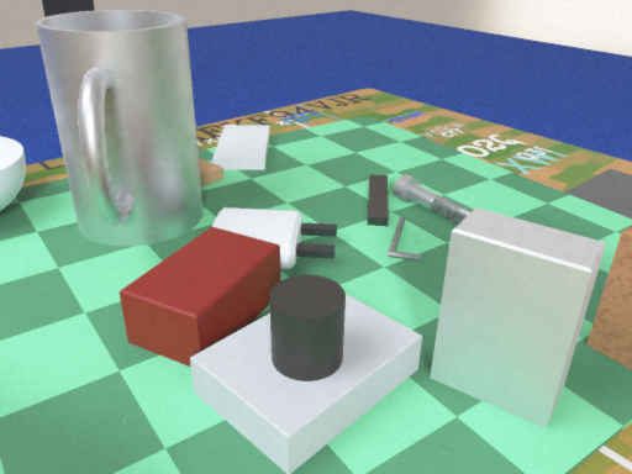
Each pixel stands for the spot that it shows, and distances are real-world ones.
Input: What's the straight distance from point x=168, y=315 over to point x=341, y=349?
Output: 2.6 in
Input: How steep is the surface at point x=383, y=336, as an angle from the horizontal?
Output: 0 deg
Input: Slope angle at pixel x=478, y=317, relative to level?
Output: 90 deg
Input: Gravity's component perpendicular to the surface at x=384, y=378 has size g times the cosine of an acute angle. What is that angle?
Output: 90 deg
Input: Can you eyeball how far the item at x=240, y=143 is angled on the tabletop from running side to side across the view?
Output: 89 deg
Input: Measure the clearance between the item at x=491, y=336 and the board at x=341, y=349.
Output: 0.2 in
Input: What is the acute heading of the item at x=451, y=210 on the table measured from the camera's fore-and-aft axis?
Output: 36 deg
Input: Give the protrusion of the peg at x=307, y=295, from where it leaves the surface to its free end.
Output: 1.0 in
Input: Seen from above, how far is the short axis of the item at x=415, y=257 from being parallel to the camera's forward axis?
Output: 75 deg
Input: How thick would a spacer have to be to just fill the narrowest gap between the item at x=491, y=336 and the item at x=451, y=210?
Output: 3.8 in
